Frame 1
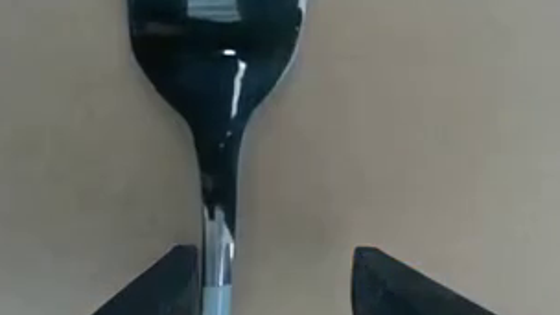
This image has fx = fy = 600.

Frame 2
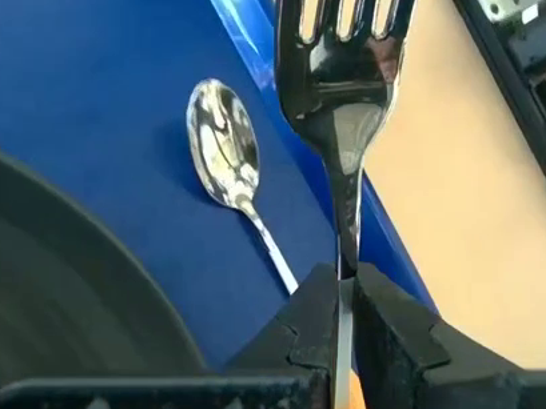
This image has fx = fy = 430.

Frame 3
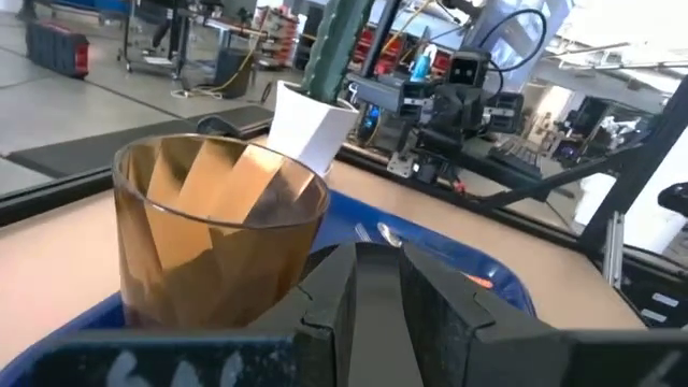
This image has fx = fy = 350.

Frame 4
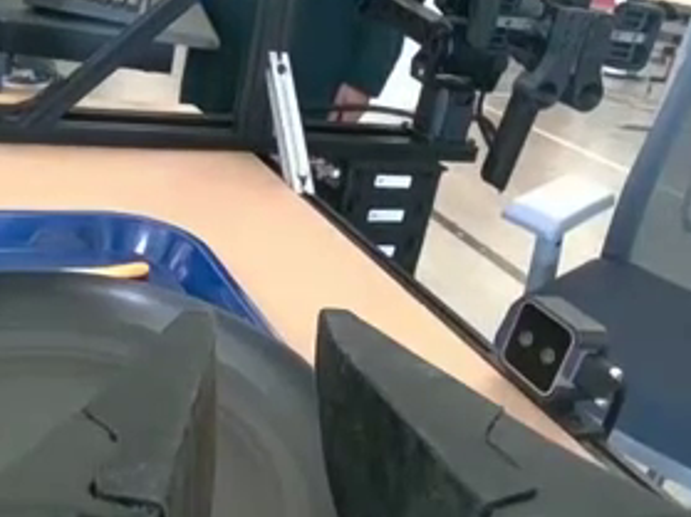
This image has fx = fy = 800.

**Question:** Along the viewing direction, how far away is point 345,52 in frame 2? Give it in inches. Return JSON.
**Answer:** {"answer_in": 3.9}

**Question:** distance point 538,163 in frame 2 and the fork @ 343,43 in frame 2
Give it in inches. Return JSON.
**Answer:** {"answer_in": 14.3}

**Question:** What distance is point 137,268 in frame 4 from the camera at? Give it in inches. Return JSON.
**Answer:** {"answer_in": 19.8}

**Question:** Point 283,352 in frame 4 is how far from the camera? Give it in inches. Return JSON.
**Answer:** {"answer_in": 16.0}

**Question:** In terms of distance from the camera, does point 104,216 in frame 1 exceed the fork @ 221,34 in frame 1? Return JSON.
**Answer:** {"answer": true}

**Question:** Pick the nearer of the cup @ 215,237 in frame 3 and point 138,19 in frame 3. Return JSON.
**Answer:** {"answer": "cup @ 215,237 in frame 3"}

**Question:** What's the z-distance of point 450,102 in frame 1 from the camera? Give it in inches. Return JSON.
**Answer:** {"answer_in": 5.4}

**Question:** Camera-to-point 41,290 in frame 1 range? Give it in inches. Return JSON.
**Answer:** {"answer_in": 5.7}

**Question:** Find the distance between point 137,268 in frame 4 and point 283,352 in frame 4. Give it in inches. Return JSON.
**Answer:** {"answer_in": 5.7}

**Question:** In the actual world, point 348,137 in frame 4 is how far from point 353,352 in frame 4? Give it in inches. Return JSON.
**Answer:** {"answer_in": 31.2}

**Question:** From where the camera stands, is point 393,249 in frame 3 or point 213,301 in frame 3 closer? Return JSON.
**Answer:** {"answer": "point 213,301 in frame 3"}

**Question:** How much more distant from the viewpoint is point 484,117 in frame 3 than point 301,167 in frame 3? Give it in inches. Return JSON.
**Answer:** {"answer_in": 14.8}

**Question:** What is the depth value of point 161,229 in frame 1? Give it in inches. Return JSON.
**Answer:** {"answer_in": 5.5}

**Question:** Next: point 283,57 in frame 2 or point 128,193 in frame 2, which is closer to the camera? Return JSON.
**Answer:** {"answer": "point 283,57 in frame 2"}

